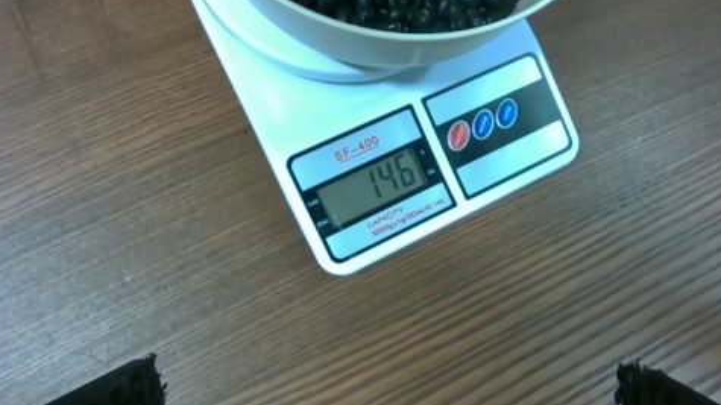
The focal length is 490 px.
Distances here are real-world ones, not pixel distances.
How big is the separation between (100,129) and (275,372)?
146mm

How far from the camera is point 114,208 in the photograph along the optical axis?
0.811 feet

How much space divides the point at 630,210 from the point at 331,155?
6.84 inches

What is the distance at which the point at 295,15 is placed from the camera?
0.168 m

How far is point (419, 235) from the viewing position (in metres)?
0.242

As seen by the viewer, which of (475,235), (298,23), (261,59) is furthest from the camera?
(475,235)

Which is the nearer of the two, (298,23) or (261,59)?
(298,23)

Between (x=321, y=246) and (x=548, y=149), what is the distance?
128 millimetres

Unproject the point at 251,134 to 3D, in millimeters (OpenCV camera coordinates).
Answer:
(-55, -35, 257)

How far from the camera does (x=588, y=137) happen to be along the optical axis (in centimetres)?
27.4

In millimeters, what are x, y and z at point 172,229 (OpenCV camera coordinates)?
(-91, 14, 248)

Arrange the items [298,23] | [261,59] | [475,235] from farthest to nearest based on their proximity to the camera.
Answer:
[475,235]
[261,59]
[298,23]

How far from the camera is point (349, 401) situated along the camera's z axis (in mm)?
244

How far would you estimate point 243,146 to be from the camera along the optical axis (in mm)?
257

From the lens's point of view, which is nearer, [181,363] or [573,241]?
[181,363]

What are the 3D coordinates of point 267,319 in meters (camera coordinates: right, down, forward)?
(-0.045, 0.058, 0.246)

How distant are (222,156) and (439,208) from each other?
0.112 m

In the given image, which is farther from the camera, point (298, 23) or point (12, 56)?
point (12, 56)

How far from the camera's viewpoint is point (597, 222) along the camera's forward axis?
26.8 centimetres

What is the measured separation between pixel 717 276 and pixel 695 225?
0.033m

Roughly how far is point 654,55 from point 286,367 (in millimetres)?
278

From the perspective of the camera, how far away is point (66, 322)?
0.781 feet

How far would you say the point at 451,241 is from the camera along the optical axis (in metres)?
0.259
